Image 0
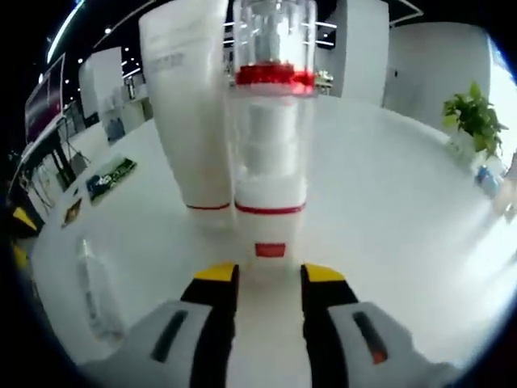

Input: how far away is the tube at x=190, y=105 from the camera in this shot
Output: Depth: 77 millimetres.
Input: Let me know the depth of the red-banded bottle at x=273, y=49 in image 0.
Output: About 53 millimetres.
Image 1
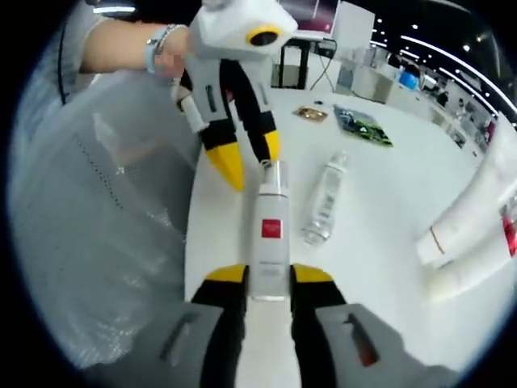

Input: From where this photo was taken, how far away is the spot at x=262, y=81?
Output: It's 152 millimetres away.
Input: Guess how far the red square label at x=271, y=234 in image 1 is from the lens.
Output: Looks like 123 millimetres.
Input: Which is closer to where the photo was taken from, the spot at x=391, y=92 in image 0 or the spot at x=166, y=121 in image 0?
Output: The spot at x=166, y=121 in image 0 is nearer.
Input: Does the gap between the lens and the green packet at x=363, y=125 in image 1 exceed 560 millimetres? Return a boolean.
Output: false
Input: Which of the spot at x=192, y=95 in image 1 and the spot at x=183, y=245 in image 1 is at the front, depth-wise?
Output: Pretty sure it's the spot at x=192, y=95 in image 1.
